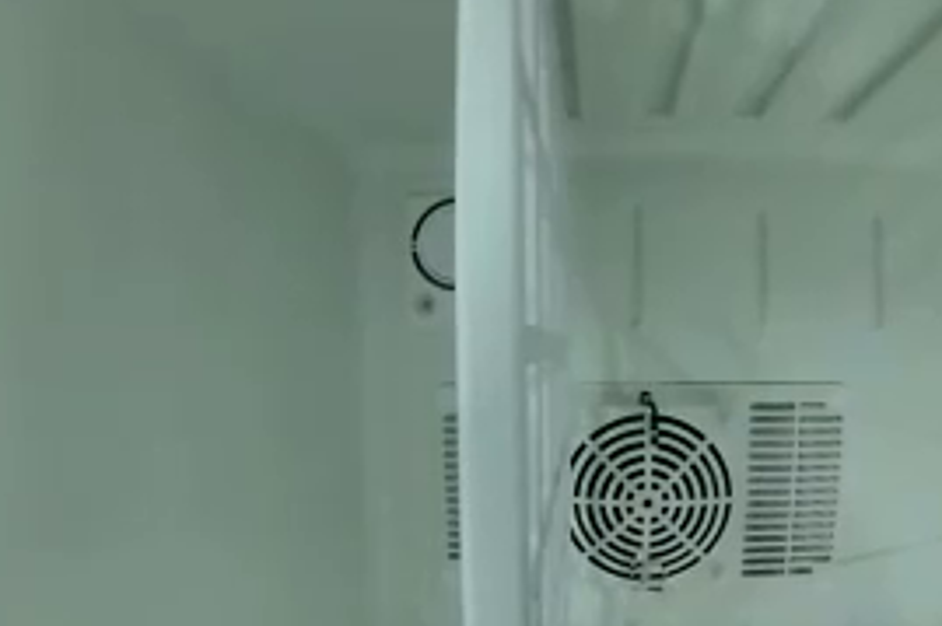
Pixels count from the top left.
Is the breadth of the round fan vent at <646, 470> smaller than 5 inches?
Yes.
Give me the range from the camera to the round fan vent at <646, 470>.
~10 inches.
